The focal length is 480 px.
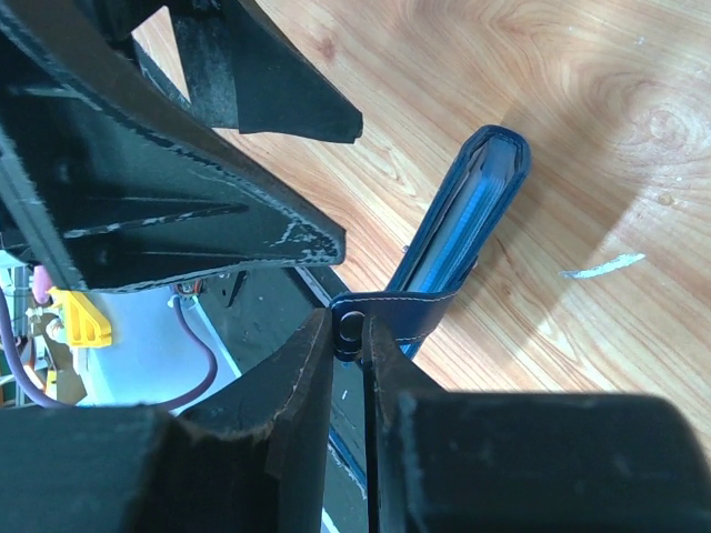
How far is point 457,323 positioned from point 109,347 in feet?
2.096

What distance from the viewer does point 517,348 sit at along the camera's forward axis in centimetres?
22.2

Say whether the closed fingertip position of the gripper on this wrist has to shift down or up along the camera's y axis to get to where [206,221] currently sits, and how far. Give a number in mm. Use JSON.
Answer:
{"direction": "up", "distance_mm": 30}

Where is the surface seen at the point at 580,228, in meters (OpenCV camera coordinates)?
(0.093, -0.016, 0.195)

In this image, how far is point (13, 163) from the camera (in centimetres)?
10.9

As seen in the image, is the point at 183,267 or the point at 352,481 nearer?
the point at 183,267

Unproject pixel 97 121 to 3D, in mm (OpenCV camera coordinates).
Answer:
(-63, -35, 117)

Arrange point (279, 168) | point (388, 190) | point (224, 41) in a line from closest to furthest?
point (224, 41) < point (388, 190) < point (279, 168)

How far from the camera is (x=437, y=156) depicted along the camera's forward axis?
244 mm

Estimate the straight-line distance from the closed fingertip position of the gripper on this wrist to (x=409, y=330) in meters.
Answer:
0.023

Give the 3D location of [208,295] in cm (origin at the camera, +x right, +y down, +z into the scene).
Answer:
(-13.6, 2.7, 44.6)

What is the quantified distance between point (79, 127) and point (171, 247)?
0.044m

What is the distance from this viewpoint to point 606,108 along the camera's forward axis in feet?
0.597

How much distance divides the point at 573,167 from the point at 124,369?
66.0cm

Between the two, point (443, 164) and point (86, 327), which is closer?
point (443, 164)

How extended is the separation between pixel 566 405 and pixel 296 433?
0.051 metres

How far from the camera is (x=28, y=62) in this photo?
0.343 ft

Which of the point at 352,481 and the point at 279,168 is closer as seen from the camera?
the point at 352,481

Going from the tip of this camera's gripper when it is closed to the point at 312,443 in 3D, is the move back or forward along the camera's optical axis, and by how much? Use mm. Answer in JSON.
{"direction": "back", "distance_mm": 51}

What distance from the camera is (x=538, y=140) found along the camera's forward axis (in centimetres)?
20.3

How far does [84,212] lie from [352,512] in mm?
273

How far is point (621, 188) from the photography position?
18.1 cm

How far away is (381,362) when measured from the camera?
10.0 centimetres

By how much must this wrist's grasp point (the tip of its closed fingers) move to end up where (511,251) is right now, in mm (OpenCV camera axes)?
(74, -24, 69)

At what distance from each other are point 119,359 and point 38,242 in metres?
0.630

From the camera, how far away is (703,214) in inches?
6.39

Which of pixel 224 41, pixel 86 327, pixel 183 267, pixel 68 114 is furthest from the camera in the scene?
pixel 86 327
